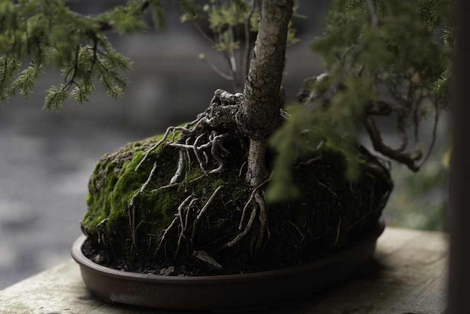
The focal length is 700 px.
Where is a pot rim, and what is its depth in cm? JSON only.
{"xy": [223, 277], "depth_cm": 64.7}
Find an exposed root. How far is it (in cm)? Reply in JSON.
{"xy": [133, 206], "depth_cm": 68.2}
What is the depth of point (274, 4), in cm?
58.8
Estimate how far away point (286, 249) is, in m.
0.678
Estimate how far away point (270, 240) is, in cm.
67.4
